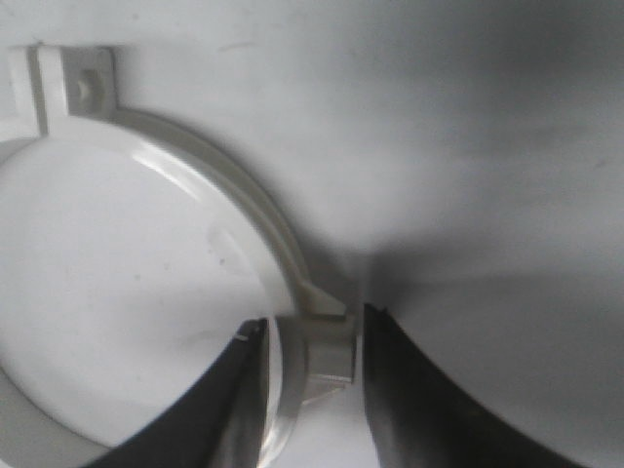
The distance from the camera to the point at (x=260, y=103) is 125 millimeters.
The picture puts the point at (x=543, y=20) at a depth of 111 millimeters.
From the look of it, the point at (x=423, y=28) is 115 millimeters from the camera.
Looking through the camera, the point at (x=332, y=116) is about 123 millimeters away.
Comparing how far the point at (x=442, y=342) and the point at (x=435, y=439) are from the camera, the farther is the point at (x=442, y=342).
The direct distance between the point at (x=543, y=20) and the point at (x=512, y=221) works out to 48 millimeters.
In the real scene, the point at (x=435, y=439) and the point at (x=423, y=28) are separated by 90 millimeters, point to point.
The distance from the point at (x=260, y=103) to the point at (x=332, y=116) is 19 millimeters.
